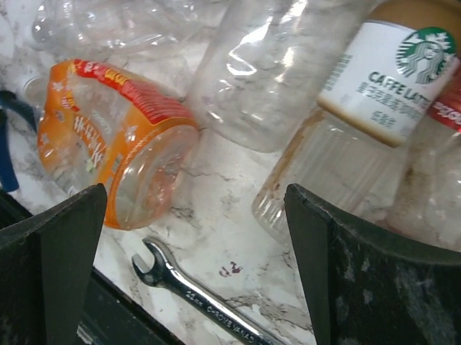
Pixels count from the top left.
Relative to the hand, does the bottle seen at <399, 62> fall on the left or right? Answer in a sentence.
I'm going with right.
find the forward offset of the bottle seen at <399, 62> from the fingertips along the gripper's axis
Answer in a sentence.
The bottle seen at <399, 62> is 0.045 m ahead.
